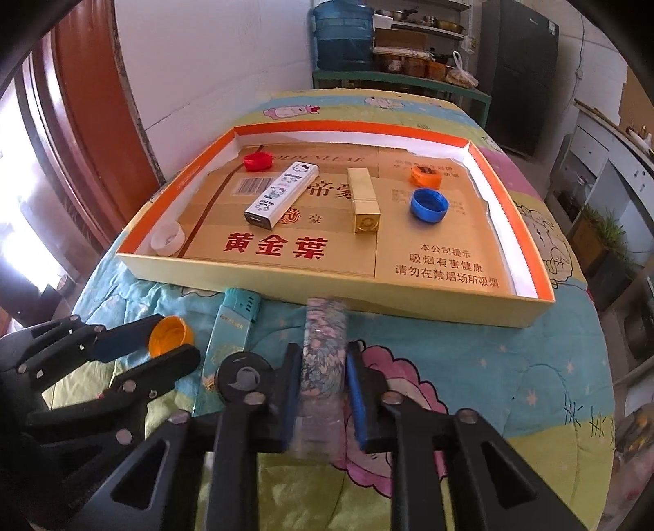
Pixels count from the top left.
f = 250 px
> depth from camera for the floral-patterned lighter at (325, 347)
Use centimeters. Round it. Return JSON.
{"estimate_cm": 11}
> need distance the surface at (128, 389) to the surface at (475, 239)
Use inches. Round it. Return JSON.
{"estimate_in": 10}
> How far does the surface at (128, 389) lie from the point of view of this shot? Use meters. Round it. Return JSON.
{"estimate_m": 0.08}
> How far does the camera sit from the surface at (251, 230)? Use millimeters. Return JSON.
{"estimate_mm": 185}
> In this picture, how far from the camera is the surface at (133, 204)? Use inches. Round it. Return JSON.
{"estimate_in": 10}
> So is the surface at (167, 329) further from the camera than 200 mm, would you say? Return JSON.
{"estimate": false}
